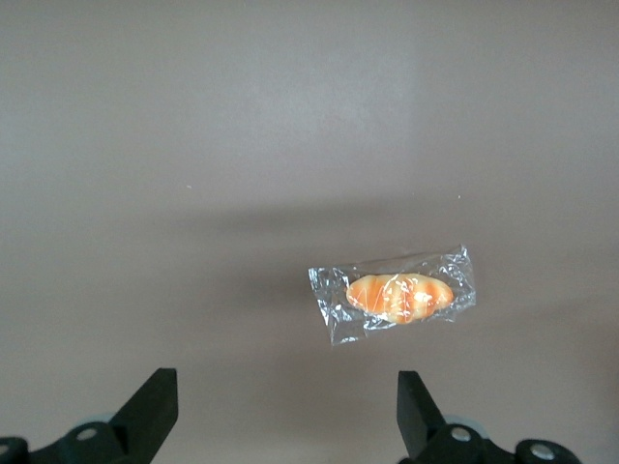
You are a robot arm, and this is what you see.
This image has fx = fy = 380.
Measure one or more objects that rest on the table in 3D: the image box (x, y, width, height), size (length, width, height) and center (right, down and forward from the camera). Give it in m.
plastic wrapped bread roll: [346, 274, 108, 50]; [0.126, 0.058, 0.037]; [0.110, 0.079, 0.466] m

